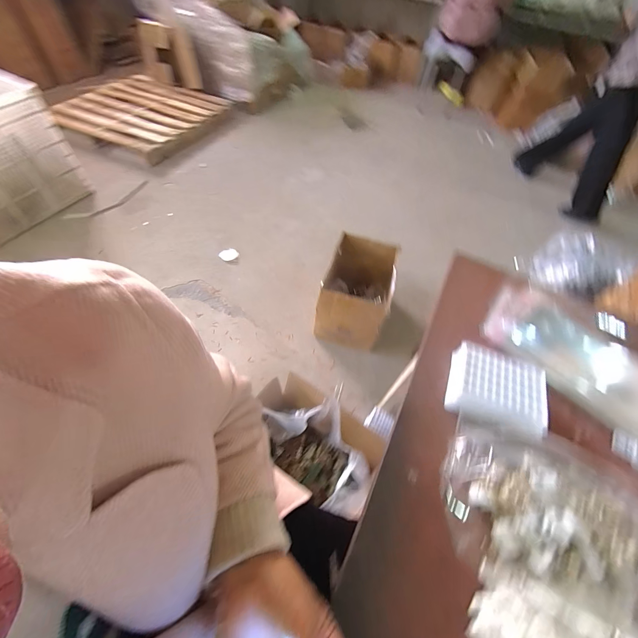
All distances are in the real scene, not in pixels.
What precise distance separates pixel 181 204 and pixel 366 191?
3.912ft

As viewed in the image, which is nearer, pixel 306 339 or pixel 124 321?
pixel 124 321

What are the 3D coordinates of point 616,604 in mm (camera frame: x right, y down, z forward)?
(316, 304, 313)

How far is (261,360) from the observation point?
1.266 metres

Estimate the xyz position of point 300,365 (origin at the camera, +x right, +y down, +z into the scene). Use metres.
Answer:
(-0.080, 0.198, 1.250)

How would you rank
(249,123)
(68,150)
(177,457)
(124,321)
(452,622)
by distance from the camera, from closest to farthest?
(124,321), (177,457), (452,622), (68,150), (249,123)

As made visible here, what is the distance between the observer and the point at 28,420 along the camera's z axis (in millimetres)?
156

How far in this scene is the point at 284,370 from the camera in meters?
1.237

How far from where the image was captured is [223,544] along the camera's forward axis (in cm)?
26.5

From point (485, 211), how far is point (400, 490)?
2120 millimetres

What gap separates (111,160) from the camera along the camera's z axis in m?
1.979

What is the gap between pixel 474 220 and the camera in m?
1.921

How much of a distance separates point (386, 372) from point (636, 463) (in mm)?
801

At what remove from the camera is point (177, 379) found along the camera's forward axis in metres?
0.224

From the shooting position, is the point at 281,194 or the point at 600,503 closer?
the point at 600,503

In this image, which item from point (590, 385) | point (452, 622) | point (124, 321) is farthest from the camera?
point (590, 385)

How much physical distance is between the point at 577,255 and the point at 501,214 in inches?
27.61

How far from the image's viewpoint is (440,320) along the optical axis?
575mm

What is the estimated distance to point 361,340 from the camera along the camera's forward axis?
4.072 ft

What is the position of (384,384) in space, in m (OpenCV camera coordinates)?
(0.261, 0.264, 1.176)

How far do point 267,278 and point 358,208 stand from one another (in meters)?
0.801

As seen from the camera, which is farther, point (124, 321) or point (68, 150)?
point (68, 150)

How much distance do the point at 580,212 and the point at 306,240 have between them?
6.546 feet
